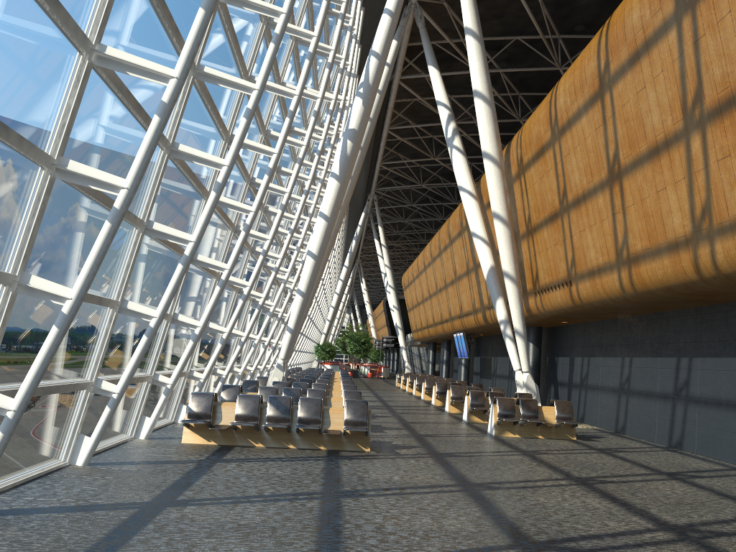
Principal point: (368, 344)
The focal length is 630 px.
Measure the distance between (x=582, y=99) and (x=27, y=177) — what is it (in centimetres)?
1085

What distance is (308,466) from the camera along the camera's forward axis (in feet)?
30.4

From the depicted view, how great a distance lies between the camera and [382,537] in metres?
5.75

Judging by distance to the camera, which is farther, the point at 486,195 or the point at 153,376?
the point at 486,195

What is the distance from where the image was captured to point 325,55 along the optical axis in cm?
1684

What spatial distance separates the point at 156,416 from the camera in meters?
11.1

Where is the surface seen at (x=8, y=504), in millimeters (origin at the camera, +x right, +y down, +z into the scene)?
(-3528, 1574, 6227)

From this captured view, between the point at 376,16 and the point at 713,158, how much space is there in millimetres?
17397

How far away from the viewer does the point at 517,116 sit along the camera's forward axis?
118 feet

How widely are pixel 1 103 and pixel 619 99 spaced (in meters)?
10.1

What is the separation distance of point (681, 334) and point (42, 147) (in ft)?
41.8

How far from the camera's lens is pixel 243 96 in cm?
1132

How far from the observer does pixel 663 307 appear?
13.6m

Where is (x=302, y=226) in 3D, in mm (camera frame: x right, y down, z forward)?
(-2785, -4999, 26835)

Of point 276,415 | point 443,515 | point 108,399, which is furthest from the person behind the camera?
point 276,415

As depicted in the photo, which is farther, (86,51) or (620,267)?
(620,267)

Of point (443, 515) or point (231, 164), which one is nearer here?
point (443, 515)

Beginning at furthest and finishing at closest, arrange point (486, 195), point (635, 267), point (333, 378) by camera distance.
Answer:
point (333, 378)
point (486, 195)
point (635, 267)

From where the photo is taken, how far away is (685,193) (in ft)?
32.7

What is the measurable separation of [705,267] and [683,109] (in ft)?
7.92

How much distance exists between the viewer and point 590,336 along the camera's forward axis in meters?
18.7

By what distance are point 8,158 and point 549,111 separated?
12.4 m

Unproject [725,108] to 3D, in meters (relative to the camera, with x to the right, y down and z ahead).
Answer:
(4.89, -3.22, 8.66)
